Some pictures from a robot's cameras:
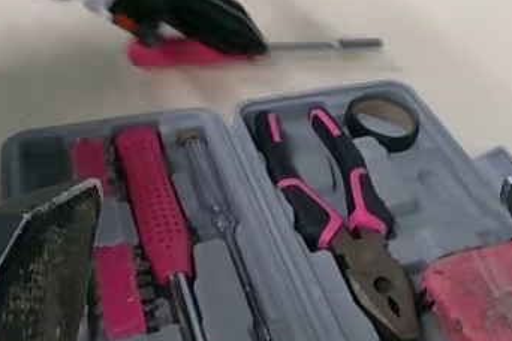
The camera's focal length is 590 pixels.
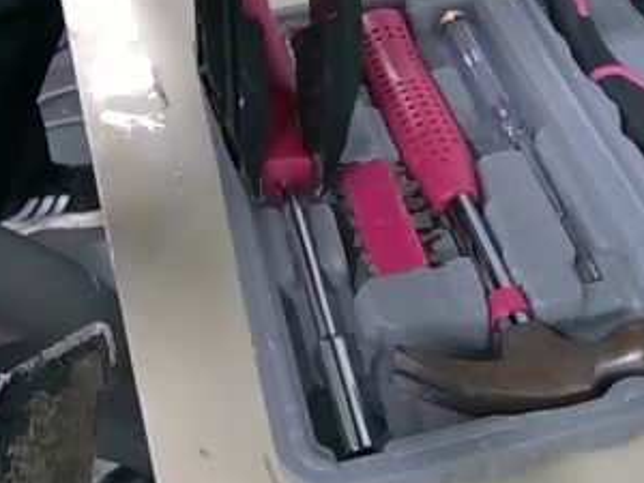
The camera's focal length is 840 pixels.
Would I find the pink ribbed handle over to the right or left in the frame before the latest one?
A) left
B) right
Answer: A) left
